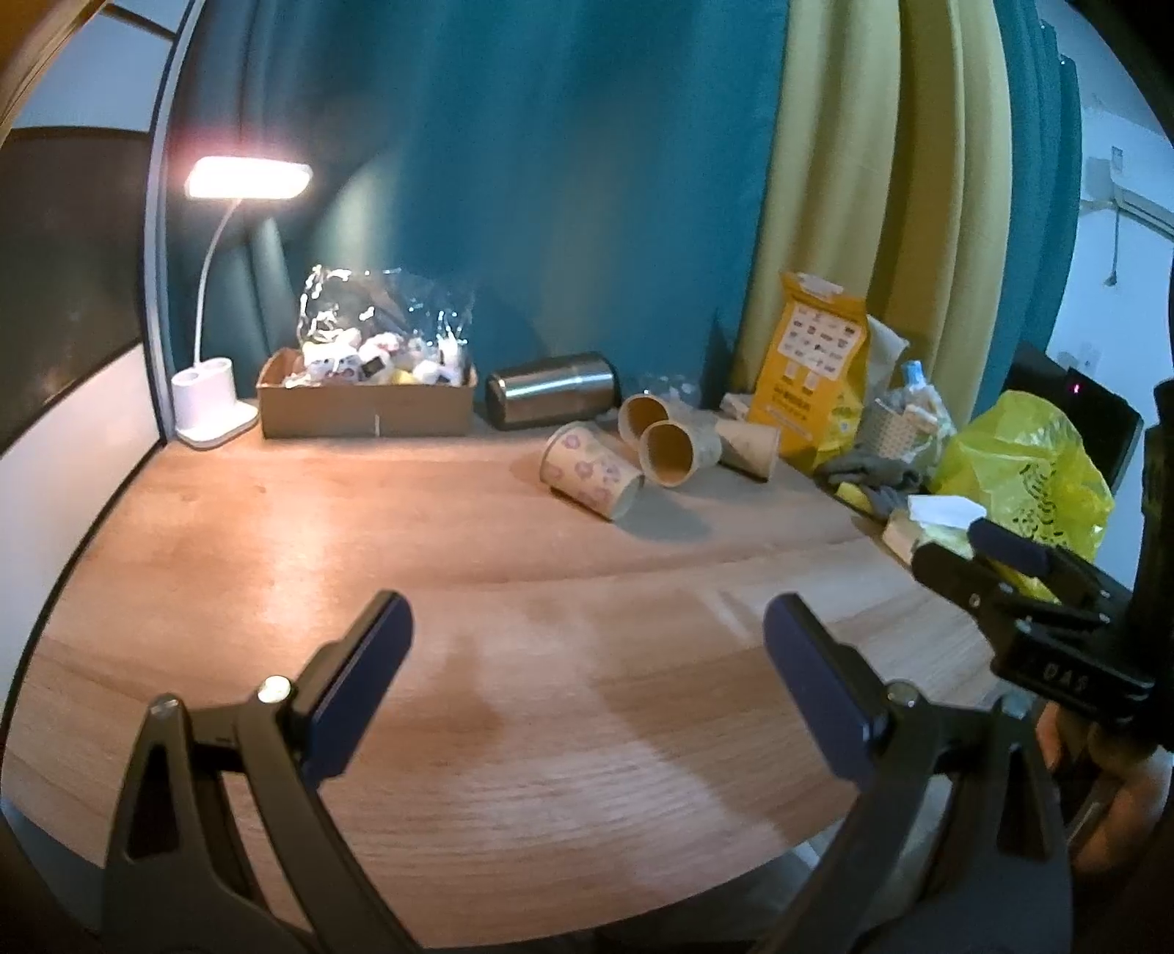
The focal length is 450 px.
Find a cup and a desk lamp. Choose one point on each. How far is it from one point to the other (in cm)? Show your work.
Cup: pixel (577, 465), depth ≈ 40.6 cm
Desk lamp: pixel (210, 415), depth ≈ 39.2 cm
Offset across the image ≈ 43.6 cm
Depth offset = 40.6 - 39.2 = 1.4 cm
Straight-line distance = √(offset across the image² + depth offset²) = √(43.6² + 1.4²) = 43.6 cm
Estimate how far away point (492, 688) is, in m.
0.245
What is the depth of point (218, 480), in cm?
34.3
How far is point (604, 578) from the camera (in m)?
0.350
